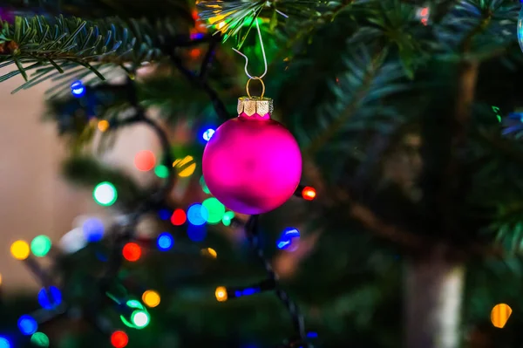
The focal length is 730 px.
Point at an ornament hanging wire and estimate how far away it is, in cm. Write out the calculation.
Pixel: (262, 53)
Edges: (254, 78), (257, 21)
Span in the image = sqrt((257 - 254)^2 + (78 - 21)^2) = 57 px
Actual span: about 2.5 cm
Distance = focal length * actual span / span in the image = 730 * 2.5 / 57 = 32.0 cm
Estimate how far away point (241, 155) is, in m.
0.30
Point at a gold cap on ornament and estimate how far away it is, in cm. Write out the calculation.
Pixel: (254, 102)
Edges: (238, 102), (272, 101)
Span in the image = sqrt((272 - 238)^2 + (102 - 101)^2) = 34 px
Actual span: about 1.5 cm
Distance = focal length * actual span / span in the image = 730 * 1.5 / 34 = 32.2 cm
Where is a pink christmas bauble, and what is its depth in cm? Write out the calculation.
Pixel: (252, 164)
Edges: (234, 119), (269, 210)
Span in the image = sqrt((269 - 234)^2 + (210 - 119)^2) = 97 px
Actual span: about 4.0 cm
Distance = focal length * actual span / span in the image = 730 * 4.0 / 97 = 30.1 cm
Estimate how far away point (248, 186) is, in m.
0.30
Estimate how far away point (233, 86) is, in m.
0.44
